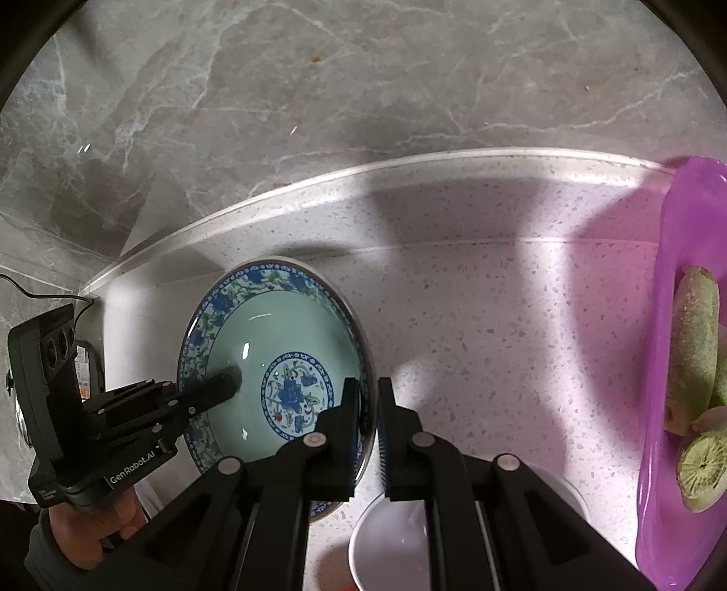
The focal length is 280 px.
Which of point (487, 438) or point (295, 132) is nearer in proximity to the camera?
point (295, 132)

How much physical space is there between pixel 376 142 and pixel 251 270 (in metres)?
0.099

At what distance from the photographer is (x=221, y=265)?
9.18 inches

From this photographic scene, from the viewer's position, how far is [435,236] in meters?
0.166

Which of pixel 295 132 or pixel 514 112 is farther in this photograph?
pixel 295 132

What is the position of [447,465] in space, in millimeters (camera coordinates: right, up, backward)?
(22, -41, -63)

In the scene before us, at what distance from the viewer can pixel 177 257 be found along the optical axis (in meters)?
0.217

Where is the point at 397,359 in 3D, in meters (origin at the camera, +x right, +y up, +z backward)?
(0.019, -0.029, -0.164)

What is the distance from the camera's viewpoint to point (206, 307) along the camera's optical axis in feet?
0.510

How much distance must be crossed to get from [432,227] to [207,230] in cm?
16.3

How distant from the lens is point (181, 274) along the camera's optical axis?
0.847 ft

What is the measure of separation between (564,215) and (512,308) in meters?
0.065

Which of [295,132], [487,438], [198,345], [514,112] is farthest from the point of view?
[198,345]

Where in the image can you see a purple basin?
(689, 227)

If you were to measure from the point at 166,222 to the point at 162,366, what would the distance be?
0.173 metres

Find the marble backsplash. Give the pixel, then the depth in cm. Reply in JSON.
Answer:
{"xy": [364, 91], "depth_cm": 8.7}

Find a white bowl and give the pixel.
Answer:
(391, 546)

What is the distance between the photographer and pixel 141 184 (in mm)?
132

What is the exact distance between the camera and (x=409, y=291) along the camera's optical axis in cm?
17.0

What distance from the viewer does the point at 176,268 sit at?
9.57 inches
